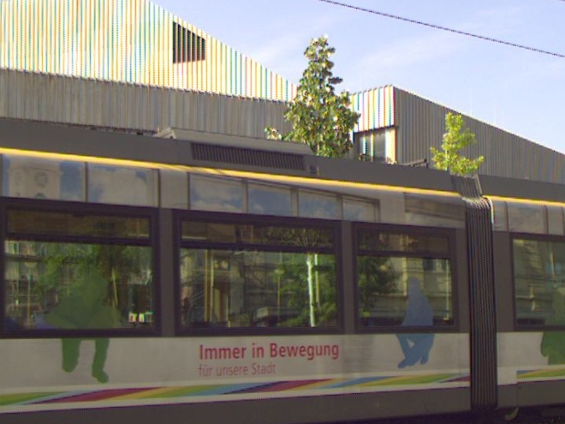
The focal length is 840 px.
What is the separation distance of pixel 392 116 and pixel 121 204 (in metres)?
55.5

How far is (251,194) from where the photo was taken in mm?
9353

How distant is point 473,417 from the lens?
1119cm

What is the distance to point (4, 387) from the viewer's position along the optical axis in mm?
7662

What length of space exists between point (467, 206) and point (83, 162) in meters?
5.11

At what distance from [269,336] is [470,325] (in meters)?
3.01

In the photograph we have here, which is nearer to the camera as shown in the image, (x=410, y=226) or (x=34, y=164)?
(x=34, y=164)

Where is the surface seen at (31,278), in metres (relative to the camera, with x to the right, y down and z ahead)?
(-2.38, 0.61, 7.93)

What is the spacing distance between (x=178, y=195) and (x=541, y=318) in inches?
220

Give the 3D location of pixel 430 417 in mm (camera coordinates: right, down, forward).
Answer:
(2064, 2771, 11656)

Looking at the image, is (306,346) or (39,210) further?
(306,346)

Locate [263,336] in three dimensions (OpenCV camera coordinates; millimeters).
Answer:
(-214, 1310, 9168)

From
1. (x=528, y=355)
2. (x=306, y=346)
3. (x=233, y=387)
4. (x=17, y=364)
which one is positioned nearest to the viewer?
(x=17, y=364)

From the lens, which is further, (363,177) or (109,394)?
(363,177)

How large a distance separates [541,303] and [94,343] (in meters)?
6.40

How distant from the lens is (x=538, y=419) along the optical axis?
36.3 ft

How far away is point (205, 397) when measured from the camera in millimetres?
8744

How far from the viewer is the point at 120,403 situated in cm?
819

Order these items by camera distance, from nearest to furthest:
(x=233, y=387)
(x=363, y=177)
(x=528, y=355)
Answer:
(x=233, y=387)
(x=363, y=177)
(x=528, y=355)

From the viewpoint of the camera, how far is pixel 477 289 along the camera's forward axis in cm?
1093

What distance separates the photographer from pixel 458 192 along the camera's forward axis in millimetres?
10989

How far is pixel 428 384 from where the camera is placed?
33.8ft

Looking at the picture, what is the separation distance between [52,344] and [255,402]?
2281 millimetres
